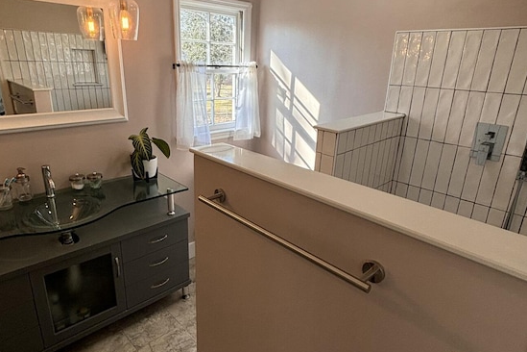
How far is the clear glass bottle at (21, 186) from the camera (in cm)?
186.1
